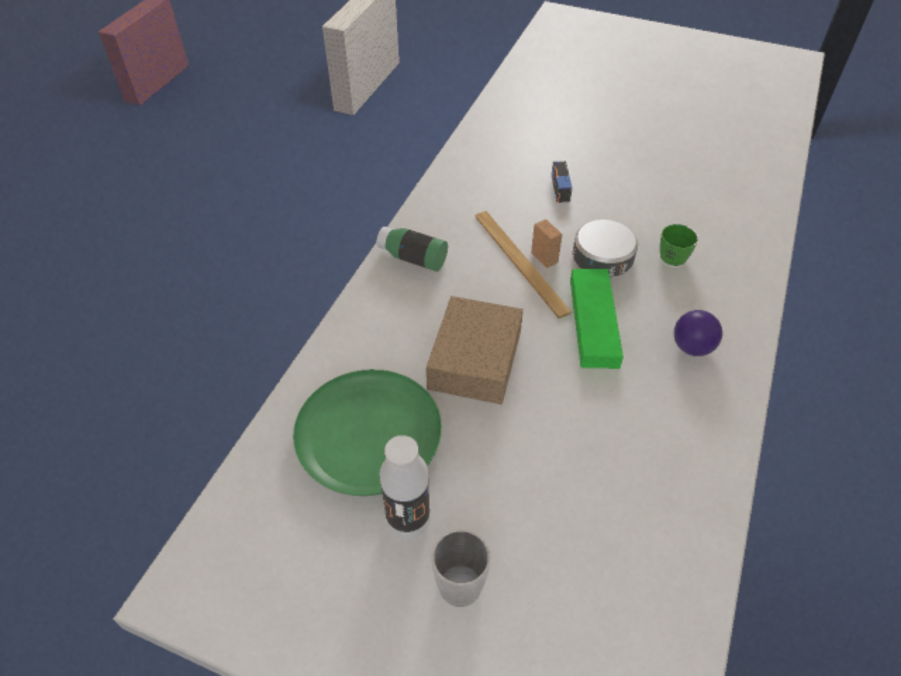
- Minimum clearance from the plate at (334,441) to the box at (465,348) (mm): 10 mm
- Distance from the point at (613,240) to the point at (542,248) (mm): 95 mm
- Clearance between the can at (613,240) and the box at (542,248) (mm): 21 mm
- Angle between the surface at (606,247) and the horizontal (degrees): 0 deg
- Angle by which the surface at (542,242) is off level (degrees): 89 deg
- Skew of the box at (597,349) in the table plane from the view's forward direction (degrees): 1 deg
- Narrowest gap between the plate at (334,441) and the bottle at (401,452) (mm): 5 mm
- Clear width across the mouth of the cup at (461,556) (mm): 49 mm
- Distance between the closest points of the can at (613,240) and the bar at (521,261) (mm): 55 mm
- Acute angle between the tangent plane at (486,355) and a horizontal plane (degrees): 0 deg
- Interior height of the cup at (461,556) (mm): 64 mm
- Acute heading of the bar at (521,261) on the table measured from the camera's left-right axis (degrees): 63 deg
